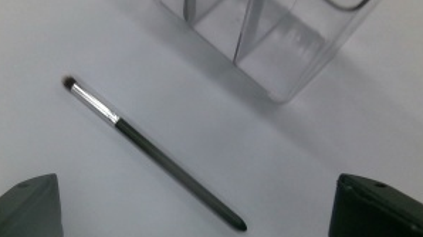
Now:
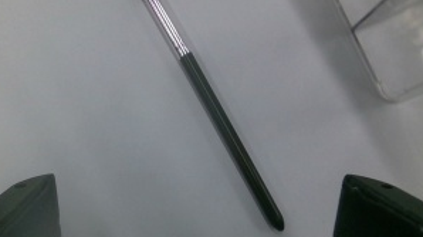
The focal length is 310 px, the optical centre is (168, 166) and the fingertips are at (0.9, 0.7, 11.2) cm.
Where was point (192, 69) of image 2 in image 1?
[127, 131]
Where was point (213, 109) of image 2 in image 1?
[152, 153]
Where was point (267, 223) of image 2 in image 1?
[229, 226]
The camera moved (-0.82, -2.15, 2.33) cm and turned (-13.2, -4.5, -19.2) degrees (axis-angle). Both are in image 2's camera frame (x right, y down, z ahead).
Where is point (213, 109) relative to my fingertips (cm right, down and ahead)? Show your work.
Same point in image 1: (152, 153)
Lens distortion: small
With the camera's turn undone = (152, 153) rotated by (13.2, 4.5, 19.2) degrees = (193, 80)
Parallax in y = 80 − 109 = -29 px
Pixels from centre = 80 − 166 = -86 px
Depth = (focal length × move down − pixels from centre × move ahead) ÷ parallax = (310 × (-2.15) − (-86) × 2.33) ÷ (-29) = (-666.5 − (-200.38)) ÷ (-29) = -466.12 ÷ (-29) = 16.1 cm
Right of the camera = (x − centre x) × depth ÷ focal length = (213 − 168) × 16.1 ÷ 310 = 2.3 cm
Down from the camera = (y − centre y) × depth ÷ focal length = (109 − 166) × 16.1 ÷ 310 = -3.0 cm
From the fingertips = (right, down, depth) − fingertips = (2.3, -3.0, 16.1) − (0.9, 0.7, 11.2) = (1.4, -3.7, 4.9) cm
Would the fingertips close on that exact spot? no
